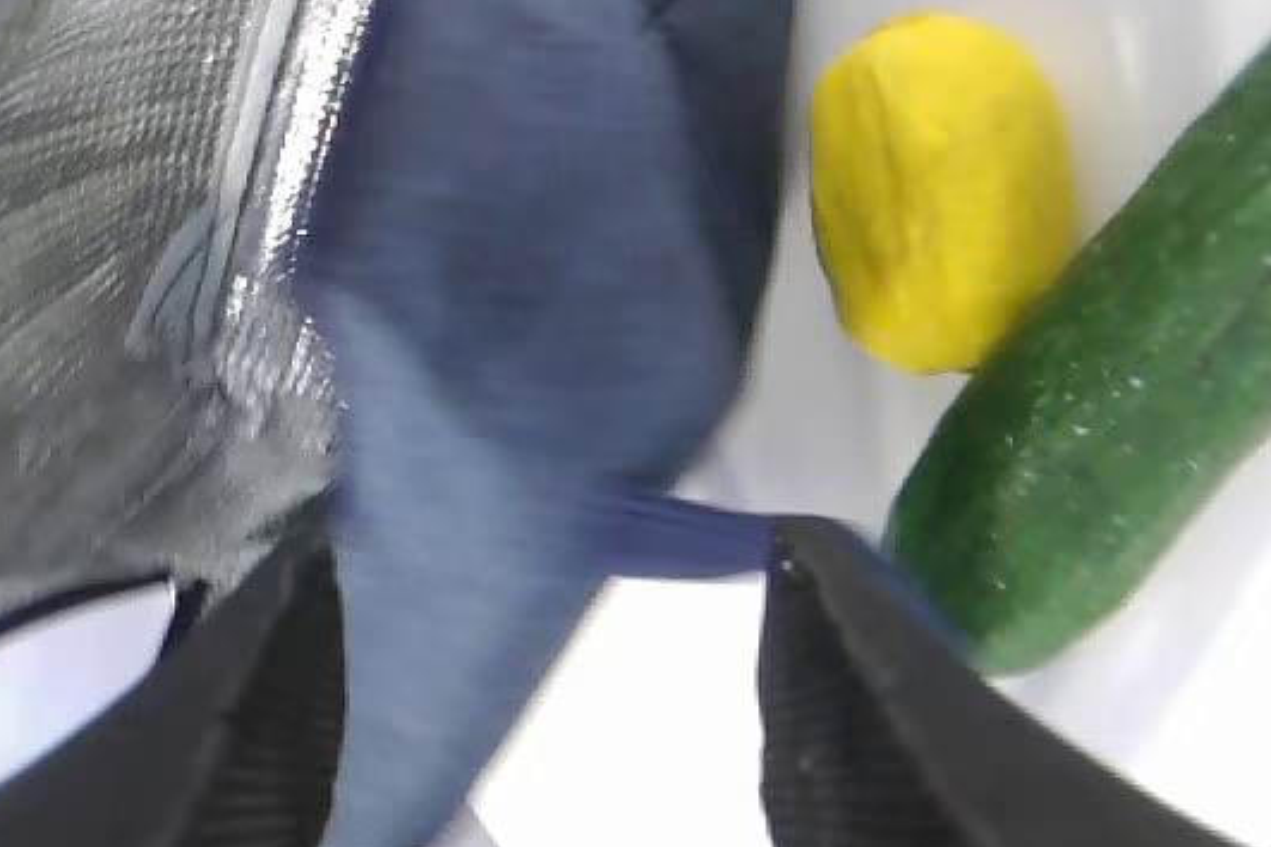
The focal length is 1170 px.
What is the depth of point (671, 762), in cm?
33.6
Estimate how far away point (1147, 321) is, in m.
0.16
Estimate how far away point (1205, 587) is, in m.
0.20
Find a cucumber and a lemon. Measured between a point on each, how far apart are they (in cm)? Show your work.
Cucumber: pixel (1159, 362), depth ≈ 15.6 cm
Lemon: pixel (941, 154), depth ≈ 18.7 cm
Gap in the image plane ≈ 3.7 cm
Depth gap = 18.7 − 15.6 = 3.1 cm
Straight-line distance = √(gap in the image plane² + depth gap²) = √(3.7² + 3.1²) = 4.8 cm
